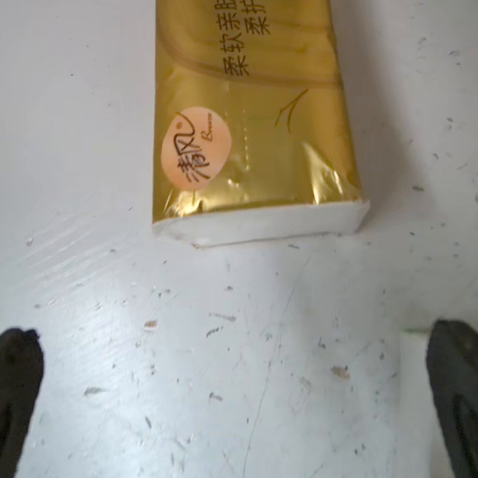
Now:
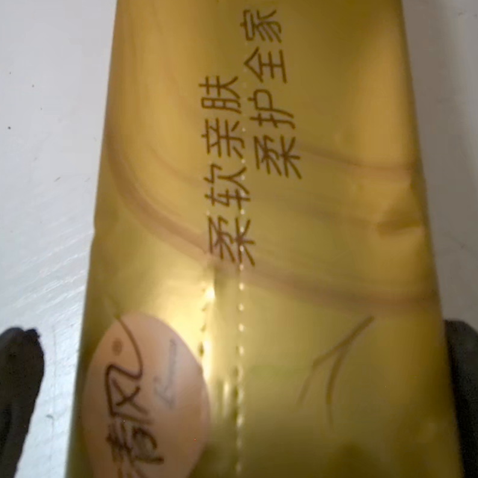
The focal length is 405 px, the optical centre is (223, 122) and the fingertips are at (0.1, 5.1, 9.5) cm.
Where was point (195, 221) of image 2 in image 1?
[216, 61]
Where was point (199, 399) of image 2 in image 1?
[225, 134]
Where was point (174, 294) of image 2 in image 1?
[208, 94]
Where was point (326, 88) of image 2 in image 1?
out of view
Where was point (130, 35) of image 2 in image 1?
out of view
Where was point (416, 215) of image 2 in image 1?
[330, 47]
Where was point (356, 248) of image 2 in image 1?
[299, 61]
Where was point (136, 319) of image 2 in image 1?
[188, 110]
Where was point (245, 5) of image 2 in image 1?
out of view
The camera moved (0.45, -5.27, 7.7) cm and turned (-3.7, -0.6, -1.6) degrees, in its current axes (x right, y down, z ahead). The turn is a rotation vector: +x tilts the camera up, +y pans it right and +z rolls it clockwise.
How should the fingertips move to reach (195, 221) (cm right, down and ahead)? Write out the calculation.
Same point in image 1: (216, 61)
Lens distortion: small, but non-square pixels can throw off triangulation
Depth: about 8.2 cm
Right of the camera = (x - centre x) * depth / focal length = (195 - 223) * 8.2 / 405 = -0.6 cm
Down from the camera = (y - centre y) * depth / focal length = (221 - 122) * 8.2 / 405 = 2.0 cm
From the fingertips = (right, down, depth) - fingertips = (-0.6, 2.0, 8.2) - (0.1, 5.1, 9.5) = (-0.7, -3.1, -1.3) cm
Between the fingers? no
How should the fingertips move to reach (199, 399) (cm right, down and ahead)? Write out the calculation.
Same point in image 1: (225, 134)
Lens distortion: small
Corrected for the turn = (225, 134) rotated by (3.7, 0.6, 1.6) degrees = (229, 108)
Shift in y = 108 - 399 = -291 px
Pixels from centre = 108 - 122 = -14 px
Depth = (focal length * move down - pixels from centre * move ahead) / shift = (405 * (-5.27) - (-14) * 7.7) / (-291) = (-2134.35 - (-107.8)) / (-291) = -2026.55 / (-291) = 7.0 cm
Right of the camera: about -0.4 cm
Down from the camera: about 4.4 cm
From the fingertips = (right, down, depth) - fingertips = (-0.4, 4.4, 7.0) - (0.1, 5.1, 9.5) = (-0.5, -0.7, -2.5) cm
Between the fingers? maybe
